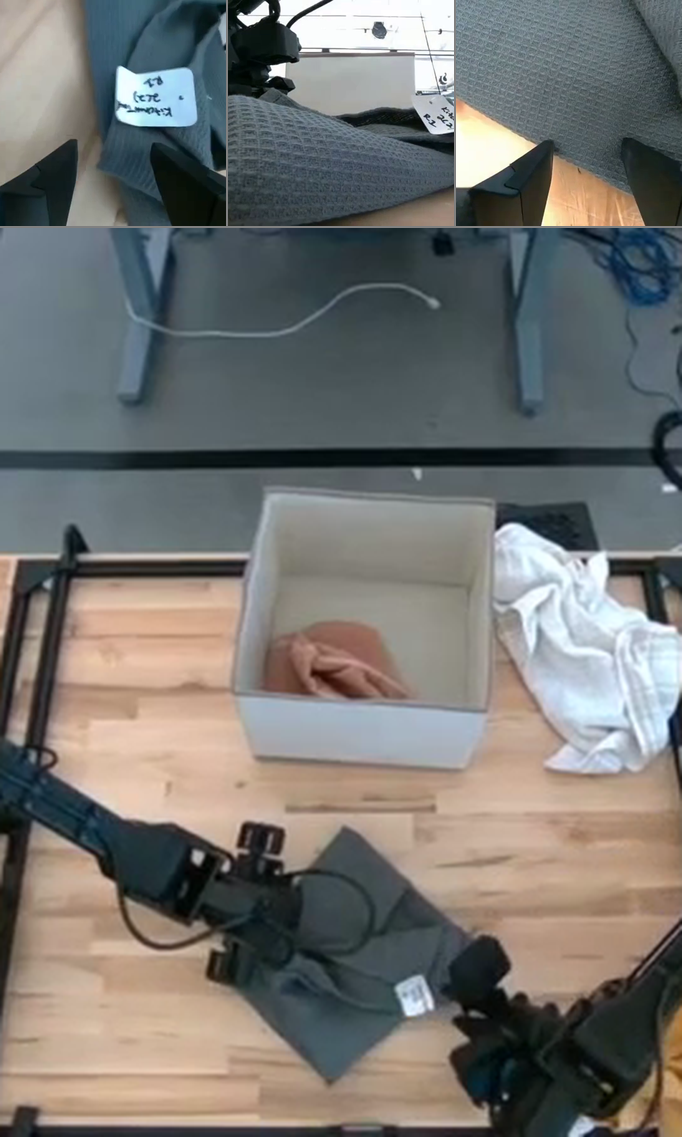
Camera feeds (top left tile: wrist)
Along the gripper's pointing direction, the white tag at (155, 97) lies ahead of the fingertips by 1.7 in.
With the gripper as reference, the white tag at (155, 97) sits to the right.
